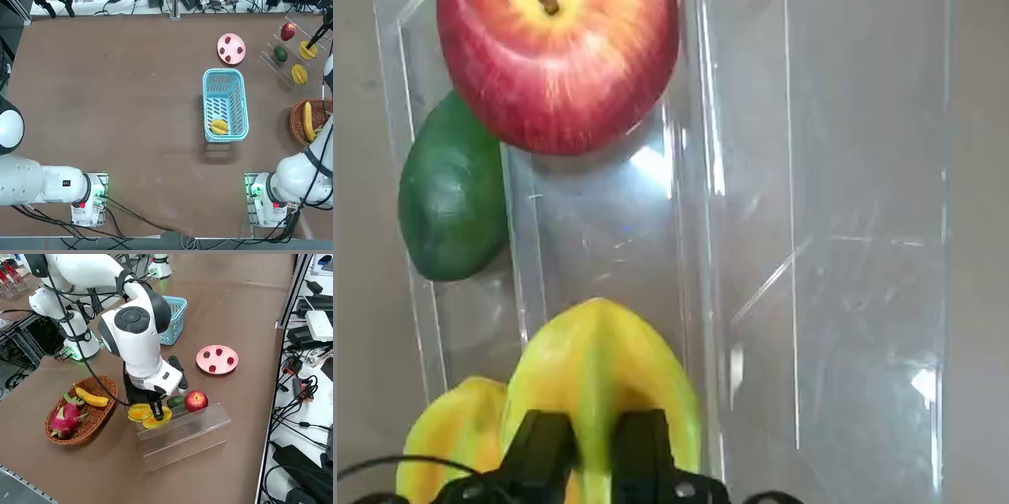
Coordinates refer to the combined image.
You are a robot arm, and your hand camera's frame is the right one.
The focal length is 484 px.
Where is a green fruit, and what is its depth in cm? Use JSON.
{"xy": [453, 198], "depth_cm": 22.2}
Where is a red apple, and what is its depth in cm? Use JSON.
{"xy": [553, 55], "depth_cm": 13.6}
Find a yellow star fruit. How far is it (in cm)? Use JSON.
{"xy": [598, 354], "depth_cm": 15.2}
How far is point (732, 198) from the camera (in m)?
0.30
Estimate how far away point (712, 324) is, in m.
0.31
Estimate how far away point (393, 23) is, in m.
0.29
